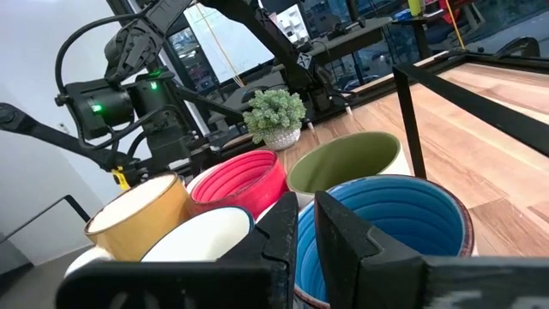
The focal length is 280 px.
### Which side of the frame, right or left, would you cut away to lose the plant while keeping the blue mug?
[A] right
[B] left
B

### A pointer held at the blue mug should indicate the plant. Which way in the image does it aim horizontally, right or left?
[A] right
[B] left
B

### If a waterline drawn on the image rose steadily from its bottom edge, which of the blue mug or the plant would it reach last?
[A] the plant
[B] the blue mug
A

